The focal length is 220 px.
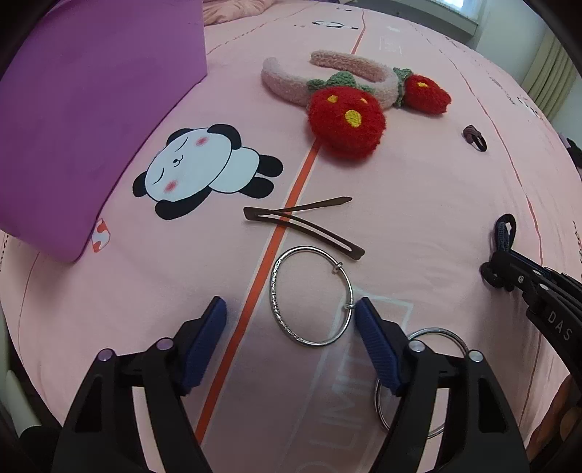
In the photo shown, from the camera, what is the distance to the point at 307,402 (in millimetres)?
92

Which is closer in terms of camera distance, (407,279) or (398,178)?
(407,279)

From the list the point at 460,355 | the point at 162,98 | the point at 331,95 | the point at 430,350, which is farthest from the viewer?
the point at 162,98

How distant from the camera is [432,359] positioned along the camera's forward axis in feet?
0.201

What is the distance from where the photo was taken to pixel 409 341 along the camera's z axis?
7.5 centimetres

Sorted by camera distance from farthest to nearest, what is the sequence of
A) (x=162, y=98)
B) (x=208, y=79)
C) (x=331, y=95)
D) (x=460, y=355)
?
1. (x=208, y=79)
2. (x=162, y=98)
3. (x=331, y=95)
4. (x=460, y=355)

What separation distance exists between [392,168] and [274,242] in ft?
0.339

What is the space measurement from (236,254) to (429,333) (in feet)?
0.399

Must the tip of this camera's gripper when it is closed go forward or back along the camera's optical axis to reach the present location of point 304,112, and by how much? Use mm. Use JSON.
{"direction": "forward", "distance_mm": 43}

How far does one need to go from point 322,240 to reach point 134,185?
0.518 feet

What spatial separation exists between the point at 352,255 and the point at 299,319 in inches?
1.80

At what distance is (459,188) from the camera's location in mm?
144

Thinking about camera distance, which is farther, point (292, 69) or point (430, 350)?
point (292, 69)

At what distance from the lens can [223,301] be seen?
0.107 metres

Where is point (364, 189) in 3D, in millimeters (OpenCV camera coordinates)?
(48, -36, 139)

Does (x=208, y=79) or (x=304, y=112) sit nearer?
(x=304, y=112)

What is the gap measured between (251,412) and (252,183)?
137 millimetres

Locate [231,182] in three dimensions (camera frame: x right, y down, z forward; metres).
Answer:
(-0.041, -0.041, 0.143)

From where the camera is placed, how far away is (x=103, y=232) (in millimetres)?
132

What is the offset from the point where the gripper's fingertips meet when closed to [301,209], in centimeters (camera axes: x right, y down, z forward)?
(0.6, -5.5, 0.2)

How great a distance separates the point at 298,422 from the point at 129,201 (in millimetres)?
190

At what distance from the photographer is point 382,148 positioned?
6.15 inches

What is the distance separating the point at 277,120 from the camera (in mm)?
170

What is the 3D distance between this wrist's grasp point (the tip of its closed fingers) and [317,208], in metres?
0.058

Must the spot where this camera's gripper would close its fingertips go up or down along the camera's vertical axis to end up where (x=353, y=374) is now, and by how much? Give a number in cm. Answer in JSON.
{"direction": "down", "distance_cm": 3.2}

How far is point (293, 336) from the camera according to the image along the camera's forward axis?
0.105 m

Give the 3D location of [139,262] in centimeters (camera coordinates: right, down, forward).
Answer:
(-9.9, 1.3, 12.1)
